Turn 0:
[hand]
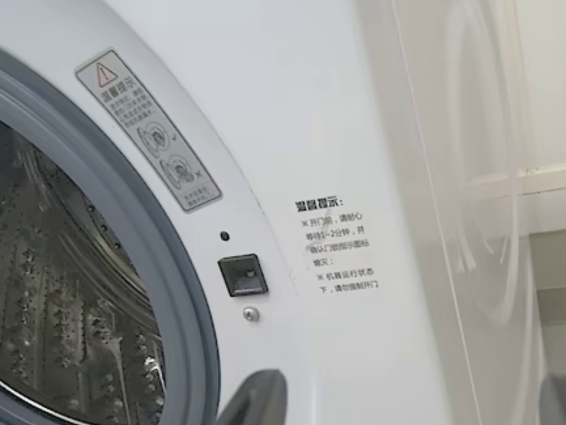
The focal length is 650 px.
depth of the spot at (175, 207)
330 millimetres

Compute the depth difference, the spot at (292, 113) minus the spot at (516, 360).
-220 millimetres

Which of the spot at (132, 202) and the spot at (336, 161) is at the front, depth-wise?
the spot at (336, 161)

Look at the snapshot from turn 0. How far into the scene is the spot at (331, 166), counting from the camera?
267 millimetres

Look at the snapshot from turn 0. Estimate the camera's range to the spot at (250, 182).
285 millimetres

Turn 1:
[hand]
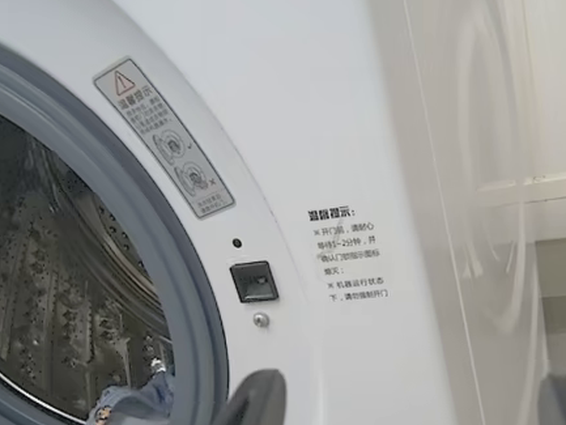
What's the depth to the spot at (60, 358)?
687 millimetres

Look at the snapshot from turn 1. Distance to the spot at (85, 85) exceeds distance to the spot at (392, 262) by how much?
55 millimetres

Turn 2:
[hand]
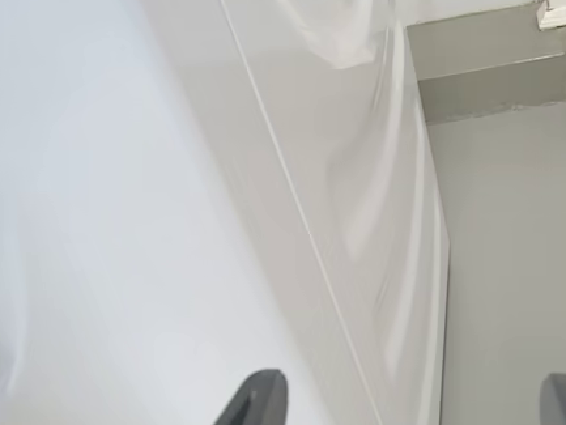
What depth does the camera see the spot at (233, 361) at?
242 millimetres

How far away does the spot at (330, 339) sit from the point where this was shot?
266 millimetres

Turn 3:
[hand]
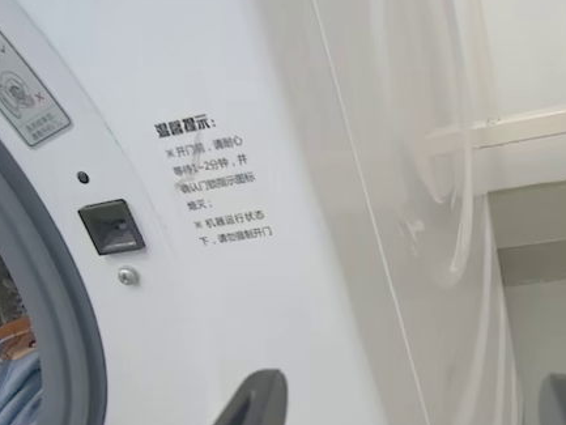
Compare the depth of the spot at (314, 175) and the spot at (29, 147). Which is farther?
the spot at (29, 147)

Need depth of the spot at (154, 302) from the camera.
280 millimetres

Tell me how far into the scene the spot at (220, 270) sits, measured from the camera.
237 millimetres

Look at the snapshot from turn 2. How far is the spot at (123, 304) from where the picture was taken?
238 millimetres

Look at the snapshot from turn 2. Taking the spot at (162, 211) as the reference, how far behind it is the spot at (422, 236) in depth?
316 millimetres

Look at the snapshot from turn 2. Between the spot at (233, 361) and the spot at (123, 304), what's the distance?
44 millimetres

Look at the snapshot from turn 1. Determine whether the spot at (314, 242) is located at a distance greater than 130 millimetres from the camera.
yes

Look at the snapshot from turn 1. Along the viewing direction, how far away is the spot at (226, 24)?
268 millimetres

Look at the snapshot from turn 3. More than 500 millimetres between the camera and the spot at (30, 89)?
no

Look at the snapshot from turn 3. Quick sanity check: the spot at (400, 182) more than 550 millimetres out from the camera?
no

